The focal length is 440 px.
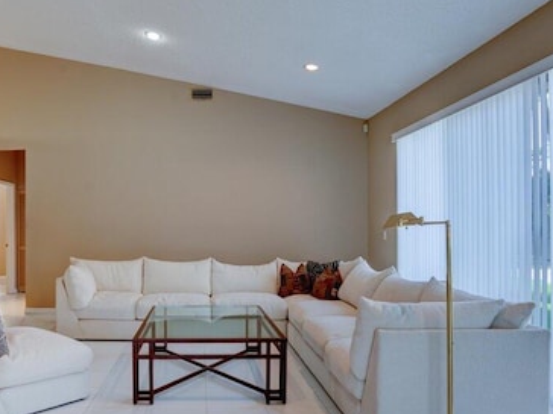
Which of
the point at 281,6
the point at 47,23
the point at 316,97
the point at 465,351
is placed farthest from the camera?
the point at 316,97

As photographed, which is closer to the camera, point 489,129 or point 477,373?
point 477,373

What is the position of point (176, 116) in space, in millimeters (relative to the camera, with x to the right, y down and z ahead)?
(-1413, -1271, 6114)

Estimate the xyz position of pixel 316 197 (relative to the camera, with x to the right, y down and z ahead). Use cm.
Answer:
(52, -12, 643)

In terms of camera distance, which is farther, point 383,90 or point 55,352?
point 383,90

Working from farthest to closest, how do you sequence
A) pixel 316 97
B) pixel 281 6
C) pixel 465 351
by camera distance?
pixel 316 97, pixel 281 6, pixel 465 351

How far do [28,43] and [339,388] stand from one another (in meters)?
5.48

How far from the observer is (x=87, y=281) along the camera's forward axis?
4723 mm

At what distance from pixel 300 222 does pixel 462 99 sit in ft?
9.05

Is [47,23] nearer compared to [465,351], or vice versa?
[465,351]

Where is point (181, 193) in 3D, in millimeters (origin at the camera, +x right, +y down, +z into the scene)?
(-1352, -191, 6103)

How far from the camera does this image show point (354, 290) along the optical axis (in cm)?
478

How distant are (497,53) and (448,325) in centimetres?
235

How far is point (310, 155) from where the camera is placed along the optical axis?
642 cm

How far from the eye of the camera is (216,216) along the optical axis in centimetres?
618

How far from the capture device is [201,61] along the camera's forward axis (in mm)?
5133

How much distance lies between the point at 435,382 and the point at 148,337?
196cm

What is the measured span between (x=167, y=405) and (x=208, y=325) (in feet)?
2.65

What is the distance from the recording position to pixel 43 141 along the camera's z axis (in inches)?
230

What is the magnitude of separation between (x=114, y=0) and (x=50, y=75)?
2.60 meters

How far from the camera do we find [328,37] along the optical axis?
4094 mm

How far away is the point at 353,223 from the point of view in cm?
651

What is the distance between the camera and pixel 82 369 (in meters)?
2.98
